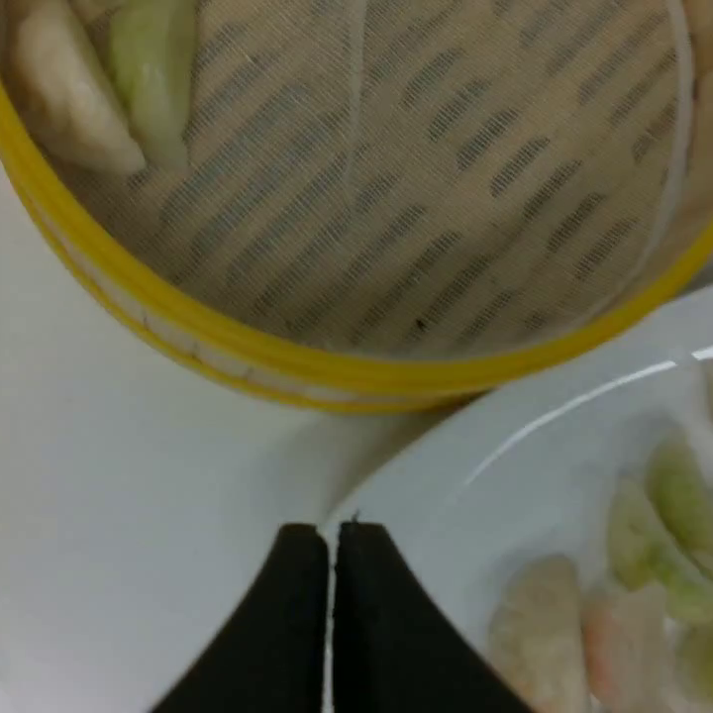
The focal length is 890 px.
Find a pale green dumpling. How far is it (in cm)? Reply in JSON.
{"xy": [137, 52], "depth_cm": 29.2}
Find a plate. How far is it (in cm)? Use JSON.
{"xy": [489, 498], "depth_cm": 30.6}
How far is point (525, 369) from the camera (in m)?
0.25
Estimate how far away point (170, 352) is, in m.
0.29
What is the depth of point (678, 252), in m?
0.27
